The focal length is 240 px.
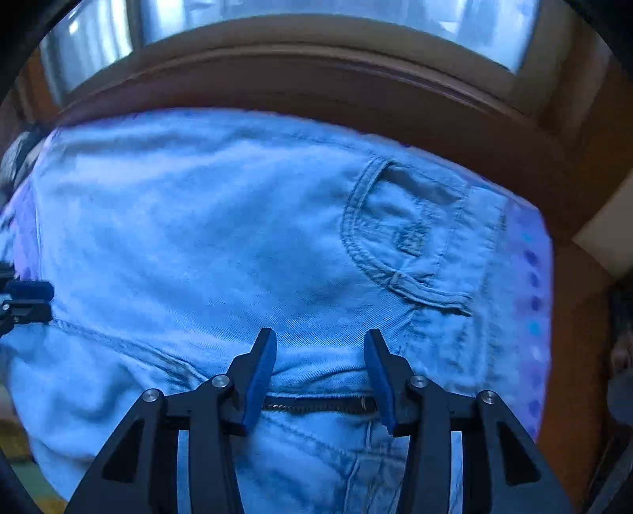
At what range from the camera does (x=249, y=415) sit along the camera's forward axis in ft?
0.214

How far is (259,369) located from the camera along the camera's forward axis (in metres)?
0.084

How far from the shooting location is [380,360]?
89 millimetres

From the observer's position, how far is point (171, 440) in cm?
5.3

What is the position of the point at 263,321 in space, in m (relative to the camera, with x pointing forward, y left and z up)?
(0.120, 0.028, -0.028)

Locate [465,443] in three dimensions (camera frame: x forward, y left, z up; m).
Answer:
(0.056, -0.050, -0.061)

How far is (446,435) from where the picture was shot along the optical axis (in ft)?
0.159

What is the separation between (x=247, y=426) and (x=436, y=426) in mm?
56

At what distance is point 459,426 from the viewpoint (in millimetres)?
59

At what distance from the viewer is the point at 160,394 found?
61mm

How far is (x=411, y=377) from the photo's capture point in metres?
0.073

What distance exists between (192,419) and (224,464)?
0.062ft

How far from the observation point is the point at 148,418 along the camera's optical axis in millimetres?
50

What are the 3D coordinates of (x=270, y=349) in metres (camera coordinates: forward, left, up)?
(0.100, 0.021, -0.036)
